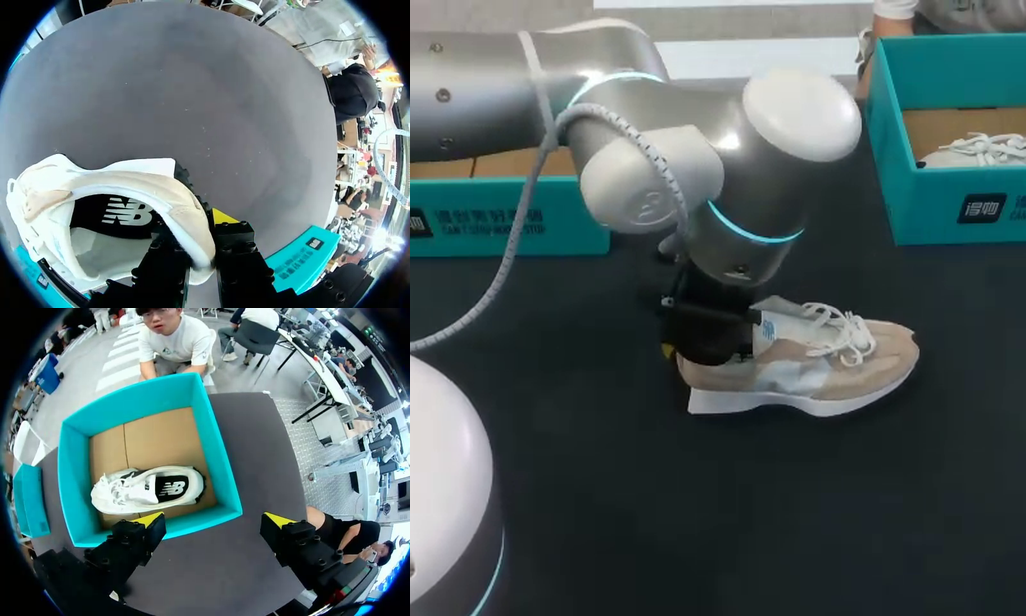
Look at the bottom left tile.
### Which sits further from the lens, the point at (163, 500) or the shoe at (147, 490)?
The point at (163, 500)

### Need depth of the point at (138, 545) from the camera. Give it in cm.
About 6.1cm

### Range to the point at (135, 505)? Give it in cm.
About 21.3cm

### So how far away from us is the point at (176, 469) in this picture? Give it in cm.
About 25.0cm

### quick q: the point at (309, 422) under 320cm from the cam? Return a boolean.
True

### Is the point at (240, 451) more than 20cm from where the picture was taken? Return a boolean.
True

